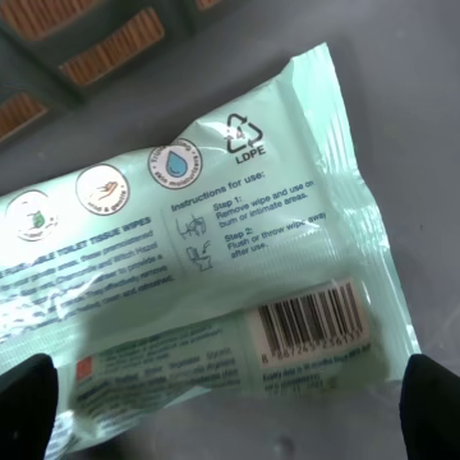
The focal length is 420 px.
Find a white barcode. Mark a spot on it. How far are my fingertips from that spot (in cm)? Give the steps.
Where the fingertips would meet: pixel (218, 378), depth ≈ 9.5 cm
White barcode: pixel (311, 325), depth ≈ 10.3 cm
Forward = object depth - fingertip depth = 10.3 - 9.5 = 0.8 cm
Right of the fingertips ≈ 2.3 cm
Down from the fingertips ≈ -1.0 cm
Straight-line distance = √(forward² + right² + down²) = √(0.8² + 2.3² + (-1.0)²) = 2.6 cm
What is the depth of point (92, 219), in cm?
10.4
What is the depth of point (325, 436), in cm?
12.3
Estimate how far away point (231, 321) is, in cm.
10.5
